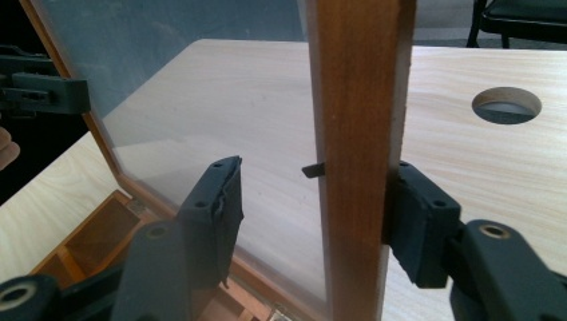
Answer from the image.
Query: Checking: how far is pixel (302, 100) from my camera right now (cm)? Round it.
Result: ~7 centimetres
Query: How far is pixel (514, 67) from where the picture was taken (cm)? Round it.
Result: ~28 centimetres
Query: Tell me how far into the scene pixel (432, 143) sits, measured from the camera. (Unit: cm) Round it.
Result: ~26 centimetres
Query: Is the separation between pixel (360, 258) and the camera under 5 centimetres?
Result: no
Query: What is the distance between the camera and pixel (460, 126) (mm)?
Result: ~258 millimetres
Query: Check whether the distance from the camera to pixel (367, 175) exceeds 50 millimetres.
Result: yes
